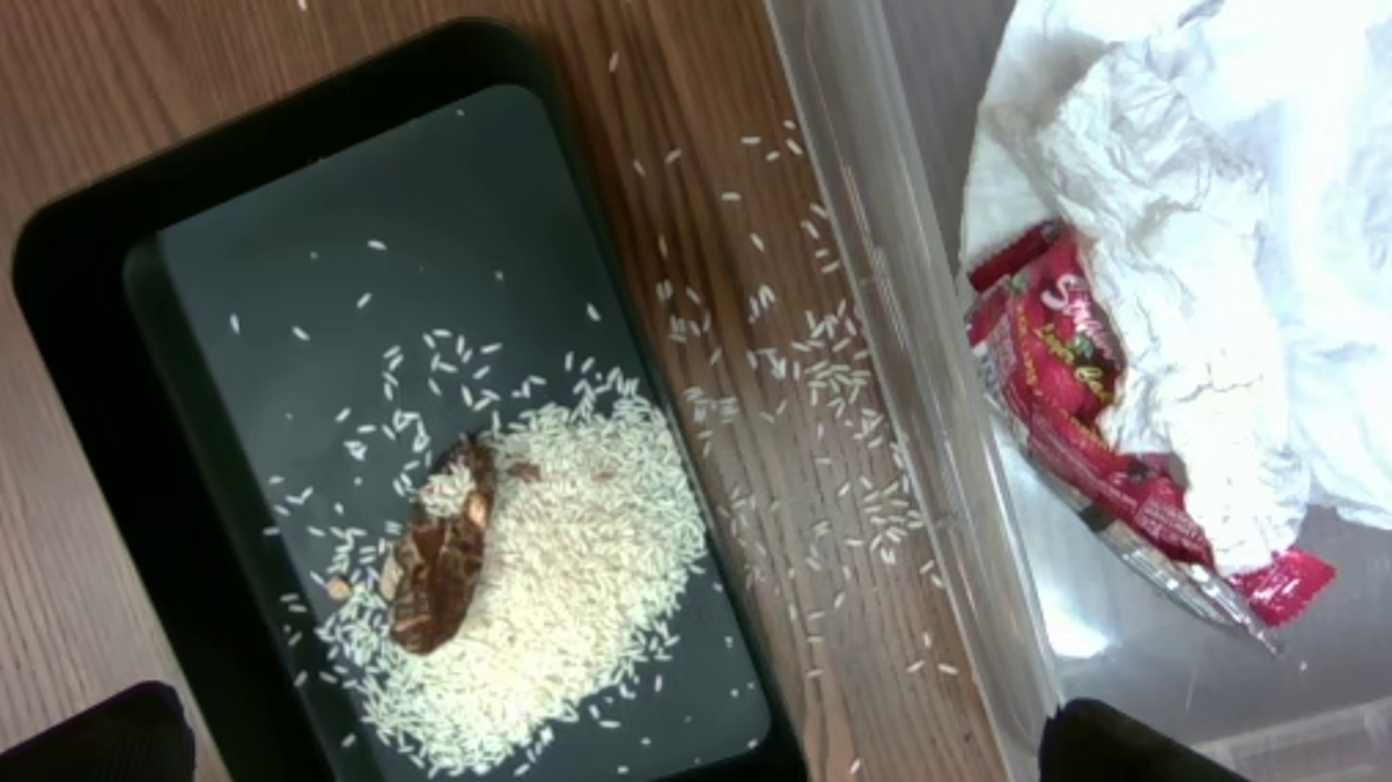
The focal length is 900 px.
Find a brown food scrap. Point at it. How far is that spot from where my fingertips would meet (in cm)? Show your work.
Where the fingertips would meet: at (613, 736), depth ≈ 9.5 cm
Brown food scrap: at (437, 555), depth ≈ 29.4 cm
Forward = object depth − fingertip depth = 29.4 − 9.5 = 19.9 cm
Right of the fingertips ≈ -6.0 cm
Down from the fingertips ≈ 1.0 cm
Total distance = √(forward² + right² + down²) = √(19.9² + (-6.0)² + 1.0²) = 20.8 cm
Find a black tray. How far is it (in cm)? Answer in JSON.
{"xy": [413, 157], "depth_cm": 29.6}
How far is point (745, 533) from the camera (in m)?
0.31
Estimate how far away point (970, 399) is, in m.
0.25
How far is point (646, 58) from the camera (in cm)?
28.7
